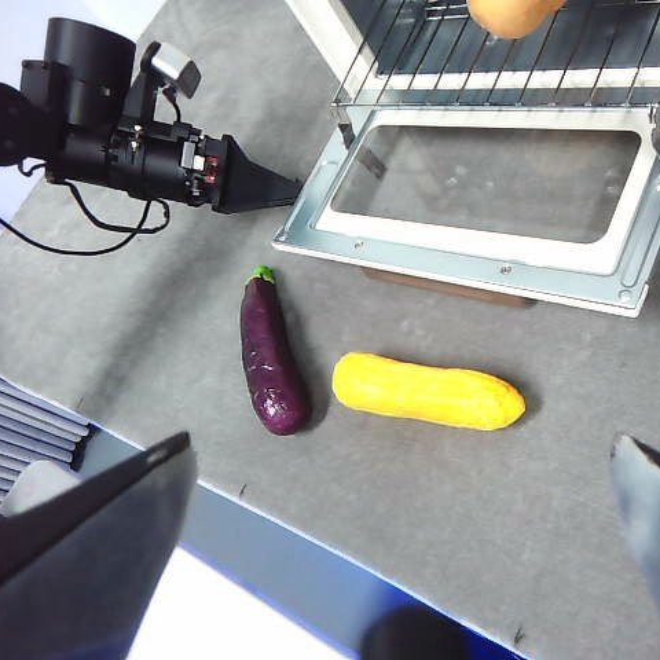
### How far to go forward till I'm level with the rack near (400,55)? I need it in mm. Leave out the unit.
423

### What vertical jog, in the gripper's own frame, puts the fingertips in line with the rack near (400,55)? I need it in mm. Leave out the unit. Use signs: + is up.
95

